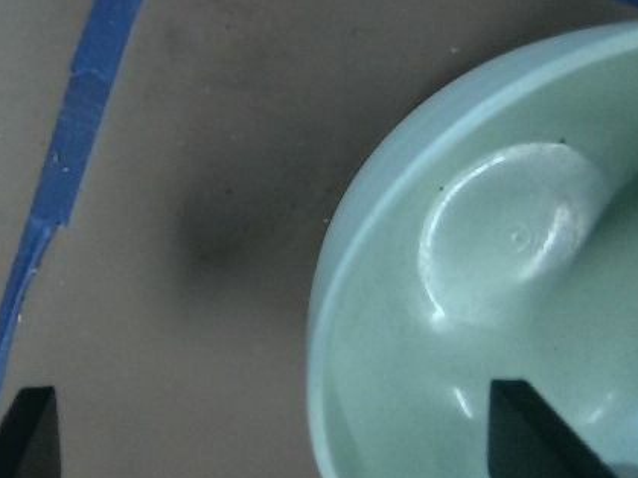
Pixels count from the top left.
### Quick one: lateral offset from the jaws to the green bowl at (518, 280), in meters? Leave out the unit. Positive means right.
0.069

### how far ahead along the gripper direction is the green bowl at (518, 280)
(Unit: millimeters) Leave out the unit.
31

